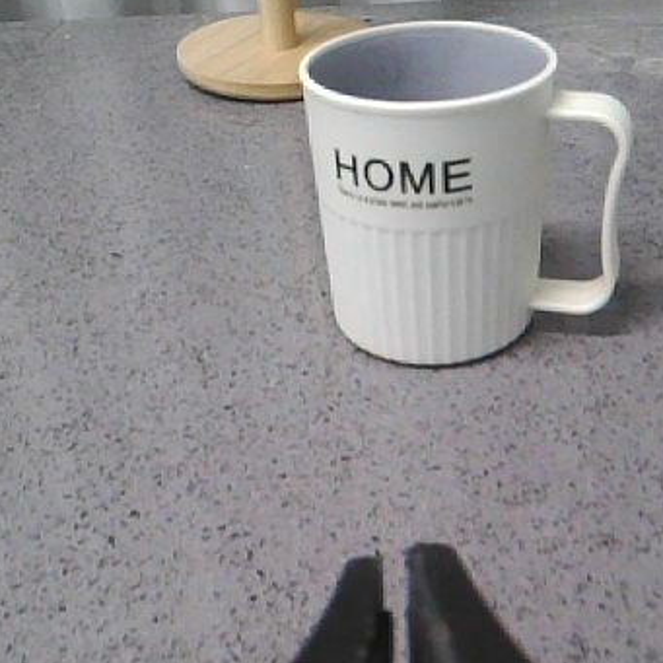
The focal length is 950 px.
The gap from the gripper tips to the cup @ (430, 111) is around 8 inches.
